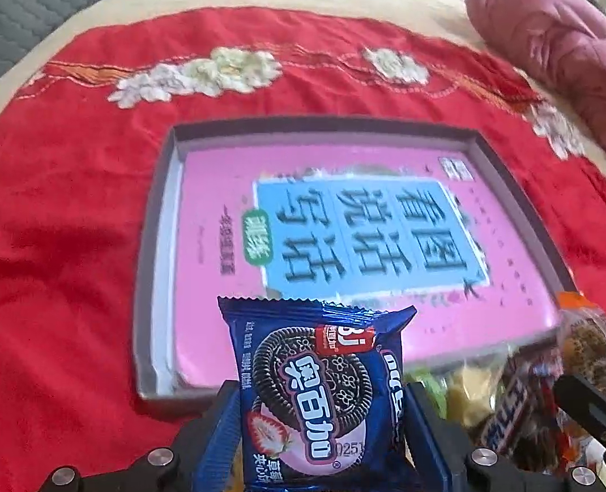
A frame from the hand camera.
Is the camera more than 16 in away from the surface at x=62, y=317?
No
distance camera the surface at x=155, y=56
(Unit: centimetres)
40.5 cm or so.
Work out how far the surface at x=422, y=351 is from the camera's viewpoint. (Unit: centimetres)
The depth is 20.1 cm.
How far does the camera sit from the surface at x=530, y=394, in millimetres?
Roughly 175 mm from the viewpoint.
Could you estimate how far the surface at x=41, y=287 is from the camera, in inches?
Approximately 8.1 in.
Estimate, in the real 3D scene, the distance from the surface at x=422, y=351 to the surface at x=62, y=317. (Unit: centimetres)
Around 23.9 cm.
